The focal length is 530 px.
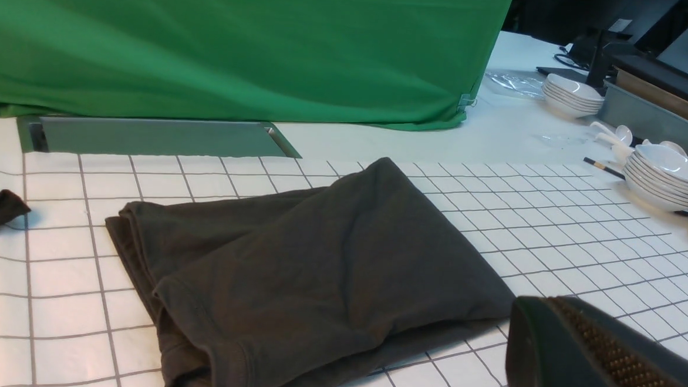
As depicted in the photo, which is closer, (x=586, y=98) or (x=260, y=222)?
(x=260, y=222)

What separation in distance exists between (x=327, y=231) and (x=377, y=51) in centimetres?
35.2

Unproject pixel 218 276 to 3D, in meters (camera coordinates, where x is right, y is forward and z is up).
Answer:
(-0.096, 0.405, -0.064)

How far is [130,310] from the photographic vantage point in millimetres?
397

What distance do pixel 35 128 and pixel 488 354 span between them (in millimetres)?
493

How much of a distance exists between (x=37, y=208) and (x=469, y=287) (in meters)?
0.383

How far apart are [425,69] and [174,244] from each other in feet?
1.647

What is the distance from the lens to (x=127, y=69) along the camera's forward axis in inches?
23.00

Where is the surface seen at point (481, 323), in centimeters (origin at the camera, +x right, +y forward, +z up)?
(12.6, 48.7, -12.0)

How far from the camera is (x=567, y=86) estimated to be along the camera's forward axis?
114.8 cm

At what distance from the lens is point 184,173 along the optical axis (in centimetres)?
55.7

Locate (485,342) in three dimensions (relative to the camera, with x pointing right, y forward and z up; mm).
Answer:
(126, 472, -133)

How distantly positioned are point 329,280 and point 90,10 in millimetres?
368

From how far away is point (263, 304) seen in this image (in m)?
0.395

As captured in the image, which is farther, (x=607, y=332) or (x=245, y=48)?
(x=245, y=48)

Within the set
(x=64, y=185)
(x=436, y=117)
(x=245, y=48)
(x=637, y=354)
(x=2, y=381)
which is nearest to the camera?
(x=637, y=354)

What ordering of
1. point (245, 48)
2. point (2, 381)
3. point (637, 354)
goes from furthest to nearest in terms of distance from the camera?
point (245, 48) > point (2, 381) > point (637, 354)

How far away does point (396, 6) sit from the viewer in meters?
0.707

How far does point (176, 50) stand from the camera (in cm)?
60.9

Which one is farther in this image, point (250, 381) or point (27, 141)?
point (27, 141)

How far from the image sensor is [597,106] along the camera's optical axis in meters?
1.145

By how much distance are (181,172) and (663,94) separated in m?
0.971

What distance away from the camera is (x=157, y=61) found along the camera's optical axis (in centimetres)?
60.1
